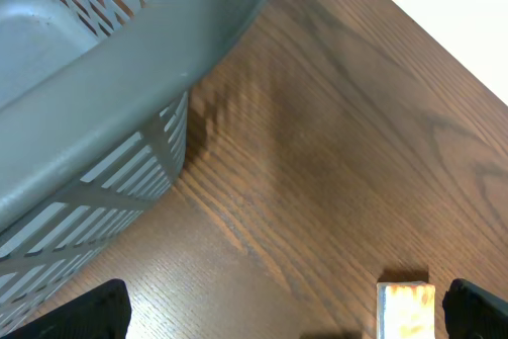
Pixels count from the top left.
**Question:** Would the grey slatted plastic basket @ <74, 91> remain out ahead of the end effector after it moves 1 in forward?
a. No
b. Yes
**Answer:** a. No

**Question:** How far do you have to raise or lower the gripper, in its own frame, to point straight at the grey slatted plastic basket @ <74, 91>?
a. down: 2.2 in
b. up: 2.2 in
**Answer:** b. up: 2.2 in

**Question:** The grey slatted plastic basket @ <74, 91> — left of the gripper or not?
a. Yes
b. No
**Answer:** a. Yes

